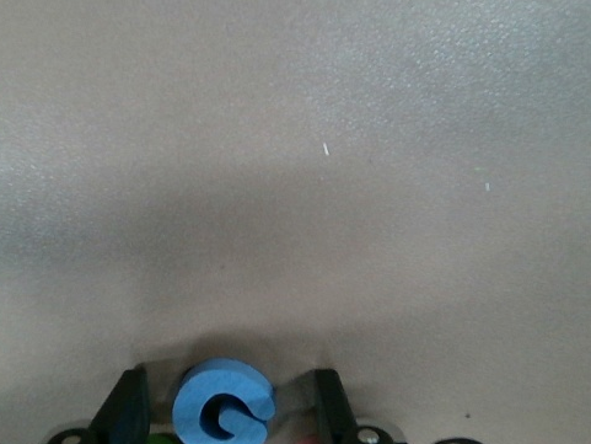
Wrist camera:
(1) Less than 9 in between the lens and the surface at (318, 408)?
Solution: Yes.
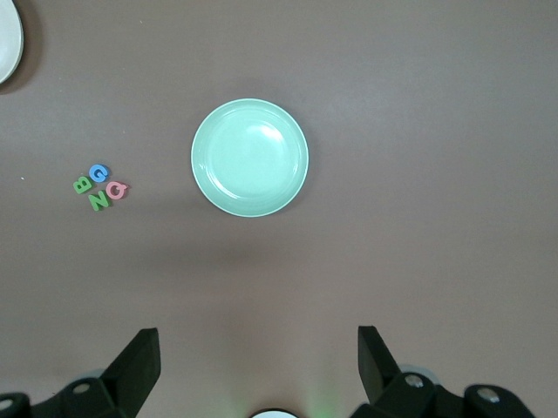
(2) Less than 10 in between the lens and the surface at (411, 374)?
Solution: Yes.
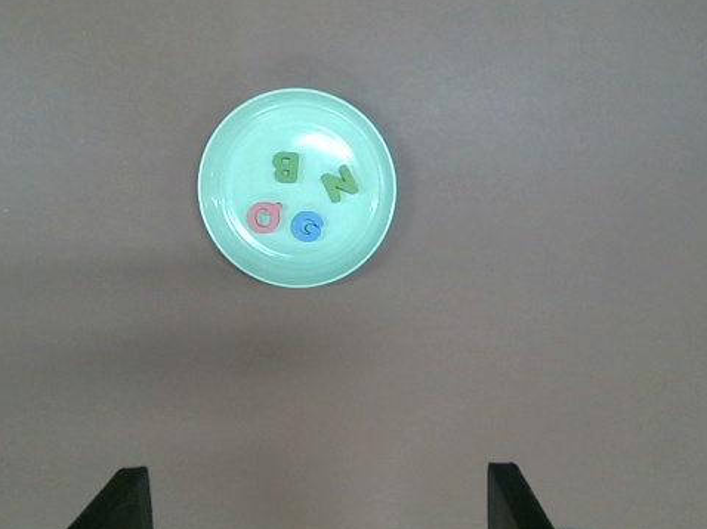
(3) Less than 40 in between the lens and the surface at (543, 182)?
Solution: Yes.
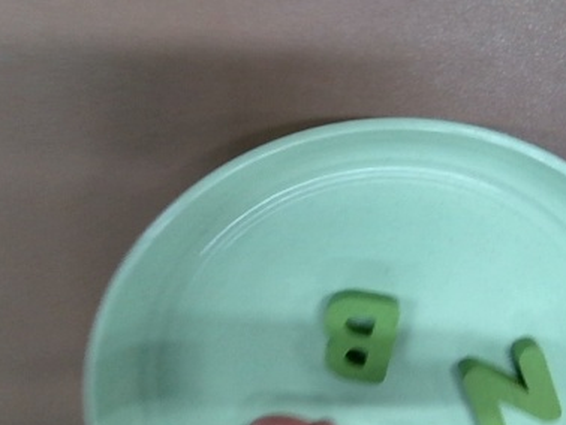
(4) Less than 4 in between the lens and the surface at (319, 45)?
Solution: No.
